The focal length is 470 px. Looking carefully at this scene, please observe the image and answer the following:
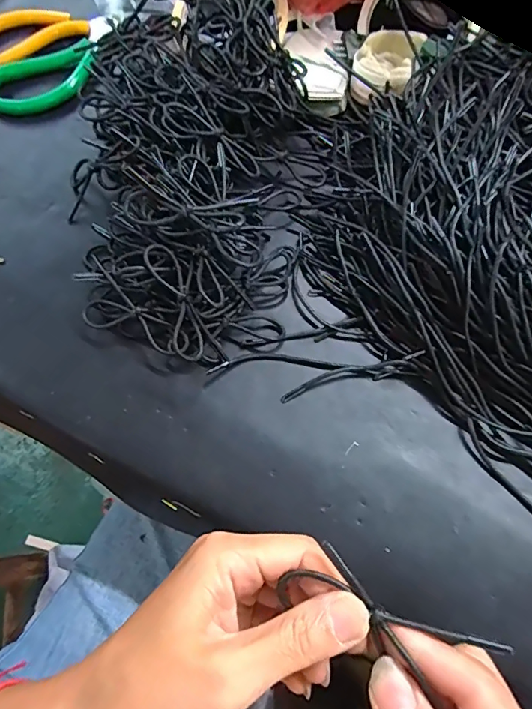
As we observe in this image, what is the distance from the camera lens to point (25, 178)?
34.2 cm

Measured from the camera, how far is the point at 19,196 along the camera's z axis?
33.4 cm

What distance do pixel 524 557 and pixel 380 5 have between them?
0.415 m

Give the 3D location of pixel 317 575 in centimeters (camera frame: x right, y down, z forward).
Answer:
(2.1, 9.0, 19.1)

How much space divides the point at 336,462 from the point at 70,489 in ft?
2.770

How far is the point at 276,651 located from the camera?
0.167m

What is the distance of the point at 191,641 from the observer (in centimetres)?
16.8

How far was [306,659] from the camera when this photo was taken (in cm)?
16.9

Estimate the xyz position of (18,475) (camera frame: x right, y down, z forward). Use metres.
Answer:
(-0.507, 0.248, 0.954)

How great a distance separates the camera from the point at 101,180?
12.93 inches

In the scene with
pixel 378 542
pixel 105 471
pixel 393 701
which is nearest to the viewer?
pixel 393 701

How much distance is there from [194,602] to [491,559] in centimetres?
17.0

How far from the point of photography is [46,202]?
0.333 m

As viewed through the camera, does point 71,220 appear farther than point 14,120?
No

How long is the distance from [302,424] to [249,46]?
10.56 inches

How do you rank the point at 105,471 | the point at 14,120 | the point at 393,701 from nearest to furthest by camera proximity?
the point at 393,701 < the point at 105,471 < the point at 14,120

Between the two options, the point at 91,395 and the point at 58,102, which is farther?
the point at 58,102

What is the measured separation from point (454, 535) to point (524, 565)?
1.55 inches

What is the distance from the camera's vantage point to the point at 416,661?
0.559 feet

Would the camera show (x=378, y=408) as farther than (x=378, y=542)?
Yes

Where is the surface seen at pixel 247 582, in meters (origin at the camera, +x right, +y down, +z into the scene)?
(-0.007, 0.092, 0.187)

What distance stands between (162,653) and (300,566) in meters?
0.060

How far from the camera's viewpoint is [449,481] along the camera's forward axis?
0.887 feet
